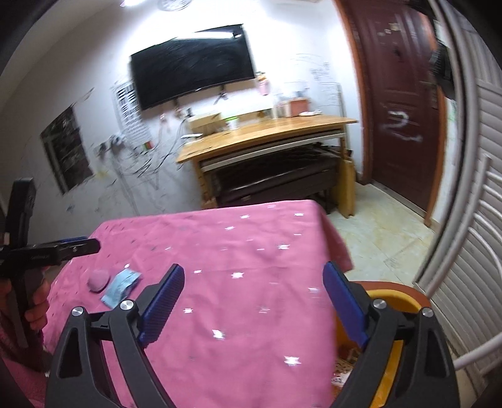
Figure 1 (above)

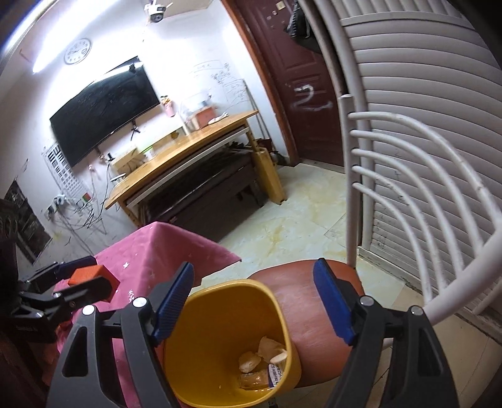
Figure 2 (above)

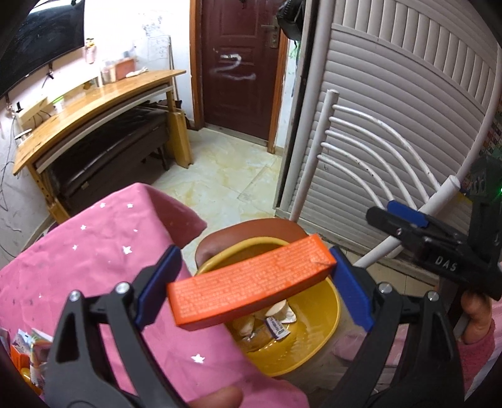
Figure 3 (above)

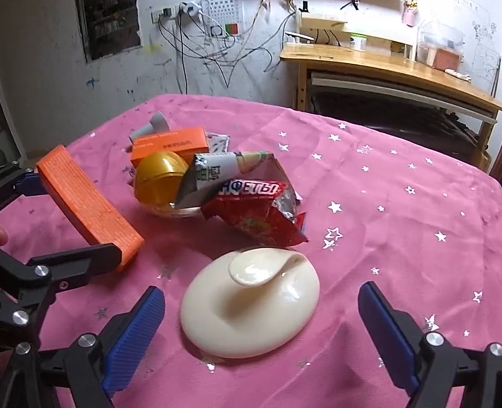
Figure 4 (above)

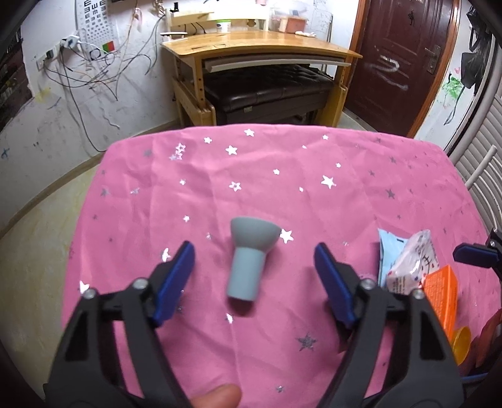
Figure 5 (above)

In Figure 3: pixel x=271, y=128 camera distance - 1.512 metres
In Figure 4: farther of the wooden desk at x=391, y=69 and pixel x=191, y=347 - The wooden desk at x=391, y=69
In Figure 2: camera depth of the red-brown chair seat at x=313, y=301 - 0.438 metres
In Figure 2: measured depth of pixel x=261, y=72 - 1.412 metres
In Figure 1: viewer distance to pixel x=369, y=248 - 1.092 metres
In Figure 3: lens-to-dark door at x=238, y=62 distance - 1.288 metres
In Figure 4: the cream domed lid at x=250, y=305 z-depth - 0.113 metres
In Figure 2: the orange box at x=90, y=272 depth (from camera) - 0.117 metres
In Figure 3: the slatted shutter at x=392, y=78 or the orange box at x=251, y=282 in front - The orange box
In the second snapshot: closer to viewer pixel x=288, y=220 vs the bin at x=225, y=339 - The bin at x=225, y=339
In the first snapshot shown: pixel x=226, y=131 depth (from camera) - 1.441 metres
